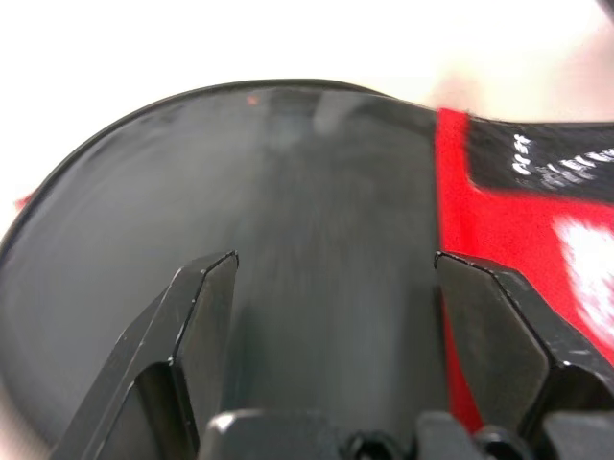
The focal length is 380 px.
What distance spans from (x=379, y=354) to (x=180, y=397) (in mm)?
60

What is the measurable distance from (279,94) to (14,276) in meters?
0.125

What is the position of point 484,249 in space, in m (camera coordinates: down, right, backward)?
(0.007, 0.056, -0.121)

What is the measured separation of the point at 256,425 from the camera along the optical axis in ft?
0.174

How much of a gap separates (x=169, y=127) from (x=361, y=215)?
0.313ft

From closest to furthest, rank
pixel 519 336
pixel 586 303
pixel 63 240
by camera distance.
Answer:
pixel 519 336, pixel 586 303, pixel 63 240

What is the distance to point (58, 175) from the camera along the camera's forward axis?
16.2 cm

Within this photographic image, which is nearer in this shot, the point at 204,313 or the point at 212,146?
the point at 204,313

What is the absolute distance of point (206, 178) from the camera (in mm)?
153

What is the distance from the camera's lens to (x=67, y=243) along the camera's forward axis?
0.462 feet

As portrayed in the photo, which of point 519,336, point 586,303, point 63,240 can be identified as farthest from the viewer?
point 63,240

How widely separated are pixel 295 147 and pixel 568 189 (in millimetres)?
101

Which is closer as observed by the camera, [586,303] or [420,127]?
[586,303]

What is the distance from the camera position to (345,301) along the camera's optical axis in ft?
0.383

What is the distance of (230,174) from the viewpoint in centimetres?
15.4

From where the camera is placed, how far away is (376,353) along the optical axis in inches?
4.19

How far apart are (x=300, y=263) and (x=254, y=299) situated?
0.019 m

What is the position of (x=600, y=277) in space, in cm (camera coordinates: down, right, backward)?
(1.4, 8.4, -10.9)

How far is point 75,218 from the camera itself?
0.147 metres

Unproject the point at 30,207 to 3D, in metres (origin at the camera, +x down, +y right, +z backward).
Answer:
(-0.009, -0.113, -0.153)

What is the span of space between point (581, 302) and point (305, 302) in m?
0.079

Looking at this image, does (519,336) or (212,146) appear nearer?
(519,336)

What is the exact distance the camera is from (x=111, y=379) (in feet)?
0.187
